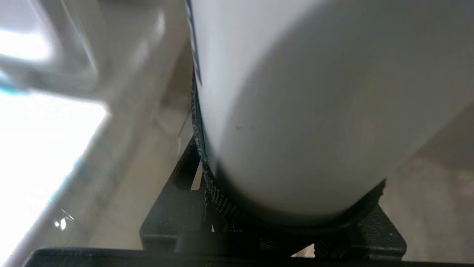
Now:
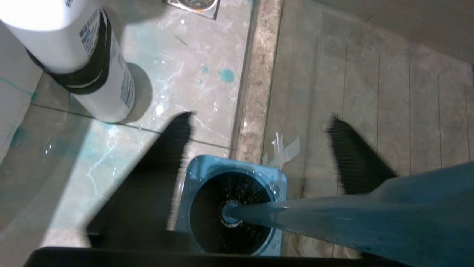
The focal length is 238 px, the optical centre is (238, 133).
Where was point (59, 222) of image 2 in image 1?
out of view
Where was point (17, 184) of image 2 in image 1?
out of view
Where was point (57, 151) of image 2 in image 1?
out of view
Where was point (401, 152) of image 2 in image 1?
out of view
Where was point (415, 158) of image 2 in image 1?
out of view
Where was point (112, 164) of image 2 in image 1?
out of view
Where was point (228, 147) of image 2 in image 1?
out of view
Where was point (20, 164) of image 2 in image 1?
out of view
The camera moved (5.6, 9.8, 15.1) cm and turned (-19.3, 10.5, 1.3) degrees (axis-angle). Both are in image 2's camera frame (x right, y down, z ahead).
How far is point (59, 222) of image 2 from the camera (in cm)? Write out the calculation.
Same point in image 1: out of view, so can't triangulate
Depth by eye ≈ 30.7 cm
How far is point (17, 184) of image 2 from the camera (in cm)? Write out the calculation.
Same point in image 1: out of view, so can't triangulate
Depth by eye ≈ 30.7 cm
